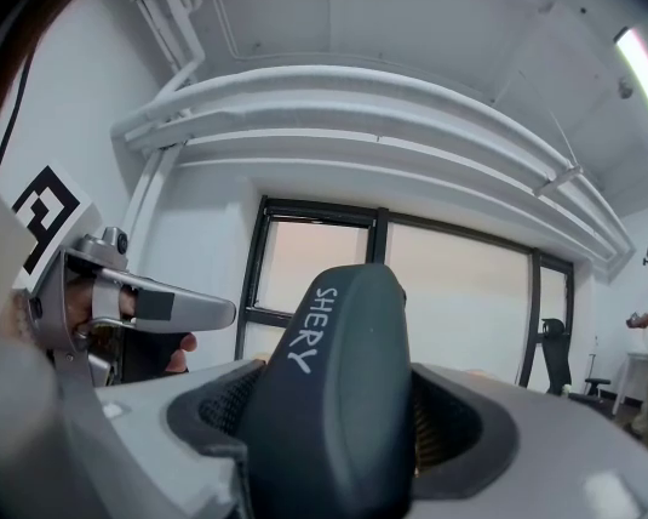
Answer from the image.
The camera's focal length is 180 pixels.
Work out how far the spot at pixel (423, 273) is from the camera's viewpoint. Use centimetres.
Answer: 132 cm.
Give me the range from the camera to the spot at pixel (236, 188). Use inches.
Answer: 45 in.
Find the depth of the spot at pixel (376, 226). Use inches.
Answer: 52 in.
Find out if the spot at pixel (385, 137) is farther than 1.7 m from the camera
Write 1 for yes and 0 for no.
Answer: 0
